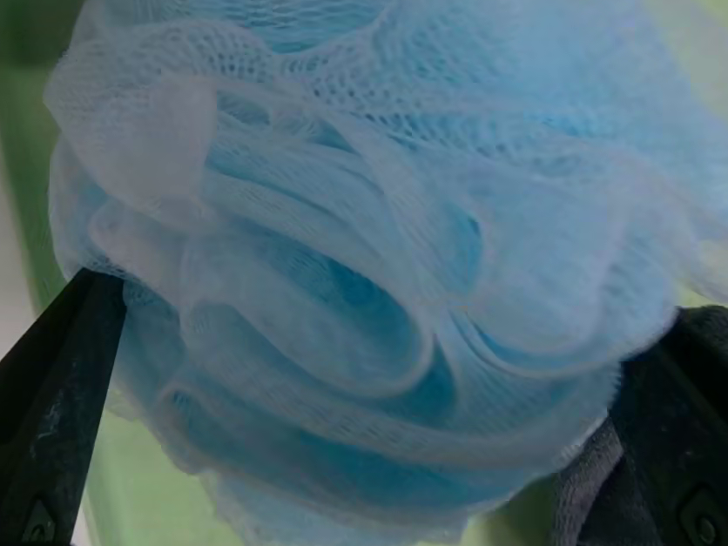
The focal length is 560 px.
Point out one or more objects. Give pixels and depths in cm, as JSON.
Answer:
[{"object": "bath pouf", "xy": [406, 258], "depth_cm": 8.2}]

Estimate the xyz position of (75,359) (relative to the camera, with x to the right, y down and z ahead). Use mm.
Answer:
(-45, 14, 83)

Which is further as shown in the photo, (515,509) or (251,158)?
(515,509)

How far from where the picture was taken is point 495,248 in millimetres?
83

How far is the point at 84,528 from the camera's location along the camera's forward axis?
0.615 feet

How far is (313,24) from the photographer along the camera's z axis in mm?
83

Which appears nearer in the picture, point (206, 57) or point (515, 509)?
point (206, 57)

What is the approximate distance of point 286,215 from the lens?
83mm

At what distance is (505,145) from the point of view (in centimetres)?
8.4

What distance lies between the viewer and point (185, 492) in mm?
187

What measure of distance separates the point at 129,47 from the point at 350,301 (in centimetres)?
5.3

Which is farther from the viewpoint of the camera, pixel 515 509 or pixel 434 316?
pixel 515 509

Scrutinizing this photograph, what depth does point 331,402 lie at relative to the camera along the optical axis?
0.292 feet

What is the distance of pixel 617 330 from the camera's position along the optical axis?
8.7cm

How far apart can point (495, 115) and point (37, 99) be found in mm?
136

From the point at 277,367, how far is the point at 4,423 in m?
0.040

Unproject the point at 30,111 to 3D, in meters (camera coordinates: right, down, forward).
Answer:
(-0.097, -0.047, 0.153)

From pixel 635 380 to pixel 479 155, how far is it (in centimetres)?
4.8
